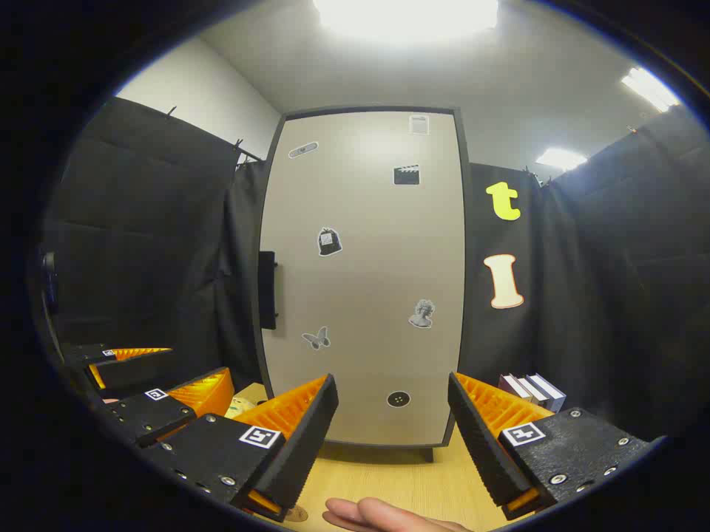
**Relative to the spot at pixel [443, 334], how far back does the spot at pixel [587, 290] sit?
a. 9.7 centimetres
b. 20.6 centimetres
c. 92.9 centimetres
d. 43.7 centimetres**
b. 20.6 centimetres

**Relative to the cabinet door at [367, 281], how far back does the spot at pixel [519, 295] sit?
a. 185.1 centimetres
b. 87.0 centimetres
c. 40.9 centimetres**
c. 40.9 centimetres

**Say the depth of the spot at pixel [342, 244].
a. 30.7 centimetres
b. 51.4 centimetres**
a. 30.7 centimetres

